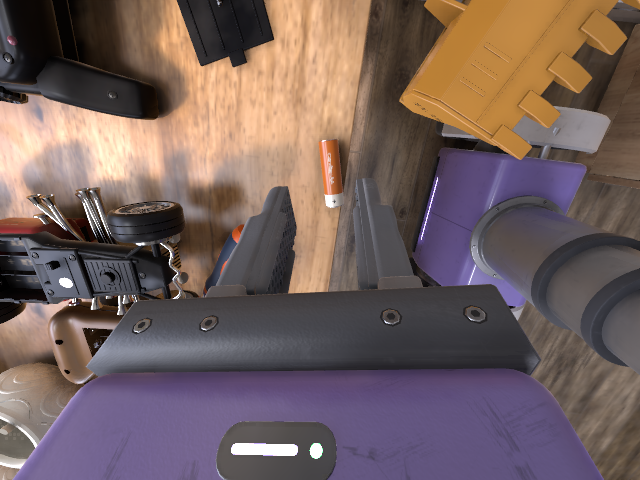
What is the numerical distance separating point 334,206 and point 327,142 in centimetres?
4.6

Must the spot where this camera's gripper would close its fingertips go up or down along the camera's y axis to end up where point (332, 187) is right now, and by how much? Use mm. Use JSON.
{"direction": "up", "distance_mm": 19}

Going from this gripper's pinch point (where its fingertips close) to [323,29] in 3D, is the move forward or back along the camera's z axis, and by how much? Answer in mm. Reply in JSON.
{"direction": "forward", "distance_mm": 26}

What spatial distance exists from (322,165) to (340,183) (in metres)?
0.02

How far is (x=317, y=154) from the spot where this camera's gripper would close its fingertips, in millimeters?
71

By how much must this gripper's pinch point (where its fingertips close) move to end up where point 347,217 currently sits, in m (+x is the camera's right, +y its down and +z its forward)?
(0.099, -0.063, 0.844)

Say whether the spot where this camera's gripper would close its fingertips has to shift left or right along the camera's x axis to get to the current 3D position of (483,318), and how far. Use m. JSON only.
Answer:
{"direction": "right", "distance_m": 0.032}

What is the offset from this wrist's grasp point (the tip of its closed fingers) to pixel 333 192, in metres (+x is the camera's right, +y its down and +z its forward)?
(0.008, -0.016, 0.050)

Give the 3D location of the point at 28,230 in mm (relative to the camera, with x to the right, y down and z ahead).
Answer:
(-210, -7, 195)

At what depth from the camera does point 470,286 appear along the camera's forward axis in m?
0.06

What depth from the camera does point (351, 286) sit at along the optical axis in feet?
3.60

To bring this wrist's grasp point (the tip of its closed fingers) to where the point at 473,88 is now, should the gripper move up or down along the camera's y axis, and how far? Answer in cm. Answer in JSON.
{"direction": "up", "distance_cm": 5.3}

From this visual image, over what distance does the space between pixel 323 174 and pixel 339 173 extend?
1.2cm

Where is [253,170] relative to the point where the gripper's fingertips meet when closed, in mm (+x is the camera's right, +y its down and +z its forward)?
(-56, -36, 63)

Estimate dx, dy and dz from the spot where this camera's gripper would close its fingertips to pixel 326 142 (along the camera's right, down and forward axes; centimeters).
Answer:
(0.2, -4.9, 3.8)

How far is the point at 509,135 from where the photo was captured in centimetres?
13.1

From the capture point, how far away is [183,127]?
20.9 cm

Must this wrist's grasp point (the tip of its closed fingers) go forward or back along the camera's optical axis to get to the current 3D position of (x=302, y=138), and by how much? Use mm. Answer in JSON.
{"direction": "forward", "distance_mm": 52}

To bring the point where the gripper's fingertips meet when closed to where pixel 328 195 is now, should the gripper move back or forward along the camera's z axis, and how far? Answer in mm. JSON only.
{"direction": "forward", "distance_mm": 52}

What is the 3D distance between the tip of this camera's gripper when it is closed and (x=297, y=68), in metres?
0.11
